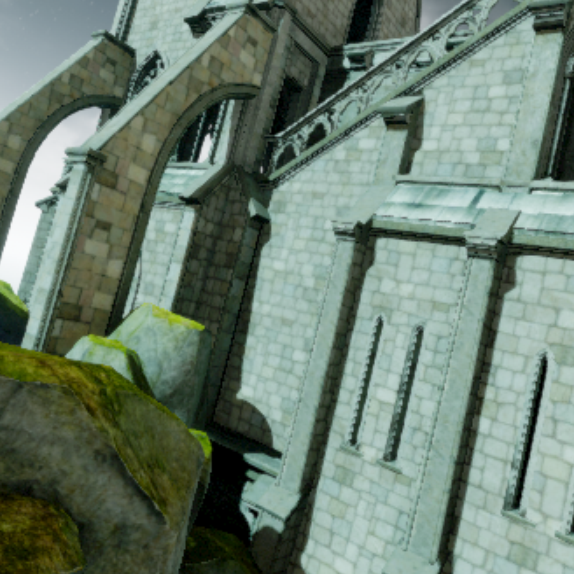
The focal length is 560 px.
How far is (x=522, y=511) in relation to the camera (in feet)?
35.0

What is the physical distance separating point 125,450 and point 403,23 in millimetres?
22519

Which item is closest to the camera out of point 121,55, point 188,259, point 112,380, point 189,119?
point 112,380

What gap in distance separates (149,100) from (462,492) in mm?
11226

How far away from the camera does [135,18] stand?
21.4 m

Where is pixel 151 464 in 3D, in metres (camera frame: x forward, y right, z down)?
(7.17, -1.74, 2.24)

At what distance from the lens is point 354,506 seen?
1243cm

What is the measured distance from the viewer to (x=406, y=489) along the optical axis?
39.0 ft

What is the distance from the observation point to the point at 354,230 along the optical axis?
12.8m

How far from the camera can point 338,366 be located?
1322 centimetres

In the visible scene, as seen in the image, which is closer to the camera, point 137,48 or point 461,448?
point 461,448

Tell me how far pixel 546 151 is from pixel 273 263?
7.44 metres

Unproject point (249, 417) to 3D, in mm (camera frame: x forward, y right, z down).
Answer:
(15642, -1083, 3558)

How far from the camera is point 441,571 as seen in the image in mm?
11200

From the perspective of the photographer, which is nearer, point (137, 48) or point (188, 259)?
point (188, 259)

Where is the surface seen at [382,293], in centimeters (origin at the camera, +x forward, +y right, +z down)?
(1298, 214, 11)

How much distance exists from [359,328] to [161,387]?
470 cm

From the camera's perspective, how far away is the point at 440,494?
10982 mm

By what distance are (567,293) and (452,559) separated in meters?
5.49

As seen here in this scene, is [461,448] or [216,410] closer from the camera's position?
[461,448]

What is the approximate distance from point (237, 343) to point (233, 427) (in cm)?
234

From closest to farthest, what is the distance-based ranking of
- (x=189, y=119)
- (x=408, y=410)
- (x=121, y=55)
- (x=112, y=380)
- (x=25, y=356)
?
(x=25, y=356) < (x=112, y=380) < (x=408, y=410) < (x=189, y=119) < (x=121, y=55)

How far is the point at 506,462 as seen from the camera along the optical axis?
10971 millimetres
